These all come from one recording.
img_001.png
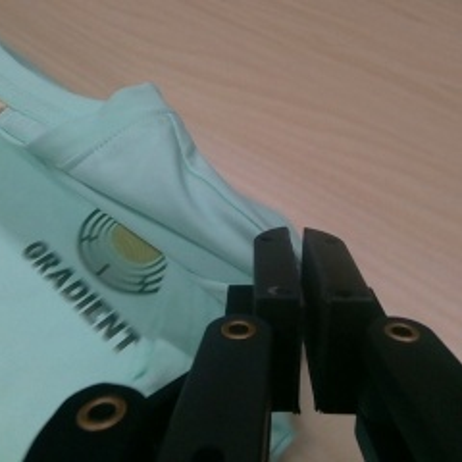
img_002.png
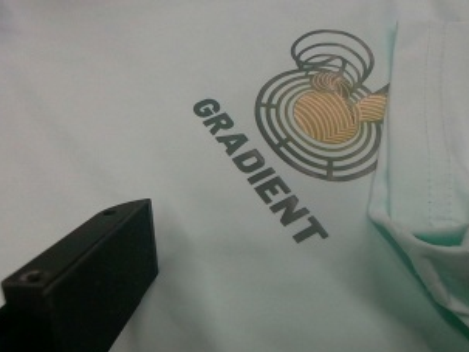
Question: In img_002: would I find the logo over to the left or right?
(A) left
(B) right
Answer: B

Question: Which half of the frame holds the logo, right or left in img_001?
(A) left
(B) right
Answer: A

